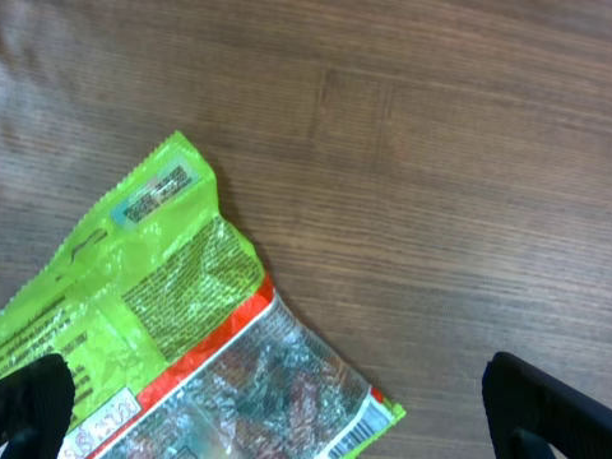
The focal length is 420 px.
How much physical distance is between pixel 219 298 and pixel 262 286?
0.020 meters

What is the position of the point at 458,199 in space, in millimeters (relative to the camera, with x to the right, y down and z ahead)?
(81, -16, 228)

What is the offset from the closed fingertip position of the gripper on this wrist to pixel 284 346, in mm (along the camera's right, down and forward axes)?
(-3, 18, 91)

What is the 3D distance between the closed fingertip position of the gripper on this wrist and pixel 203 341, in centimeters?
9.3

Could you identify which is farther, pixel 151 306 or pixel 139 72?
pixel 139 72

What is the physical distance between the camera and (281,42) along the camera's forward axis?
21.1cm

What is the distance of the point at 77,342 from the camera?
0.169 meters

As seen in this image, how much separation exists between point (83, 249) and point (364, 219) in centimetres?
13.4

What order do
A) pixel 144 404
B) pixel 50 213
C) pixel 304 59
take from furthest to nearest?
pixel 304 59 > pixel 50 213 > pixel 144 404

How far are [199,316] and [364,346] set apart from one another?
0.088 m

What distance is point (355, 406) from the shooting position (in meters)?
0.191

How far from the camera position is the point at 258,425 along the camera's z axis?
0.578 ft

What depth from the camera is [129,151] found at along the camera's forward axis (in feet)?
0.644

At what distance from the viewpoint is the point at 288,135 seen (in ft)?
0.692

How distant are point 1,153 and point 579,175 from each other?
0.303 metres

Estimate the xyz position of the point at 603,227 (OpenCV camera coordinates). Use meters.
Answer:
(0.169, -0.001, 0.244)

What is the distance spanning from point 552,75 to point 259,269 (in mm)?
197

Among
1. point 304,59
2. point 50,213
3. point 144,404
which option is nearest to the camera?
point 144,404

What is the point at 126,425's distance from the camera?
0.167 metres

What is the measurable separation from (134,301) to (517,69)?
9.18 inches

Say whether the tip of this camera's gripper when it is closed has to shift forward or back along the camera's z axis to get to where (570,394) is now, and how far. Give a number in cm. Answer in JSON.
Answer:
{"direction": "back", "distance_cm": 2.0}

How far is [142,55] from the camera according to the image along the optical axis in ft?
0.649

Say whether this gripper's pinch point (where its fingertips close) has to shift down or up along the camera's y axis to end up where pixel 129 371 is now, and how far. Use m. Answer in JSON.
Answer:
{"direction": "down", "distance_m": 0.026}

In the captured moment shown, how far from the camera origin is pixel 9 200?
0.186m

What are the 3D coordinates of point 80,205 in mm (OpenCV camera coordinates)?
(-108, -11, 191)

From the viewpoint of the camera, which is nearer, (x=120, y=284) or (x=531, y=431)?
(x=531, y=431)

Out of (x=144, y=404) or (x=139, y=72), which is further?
(x=139, y=72)
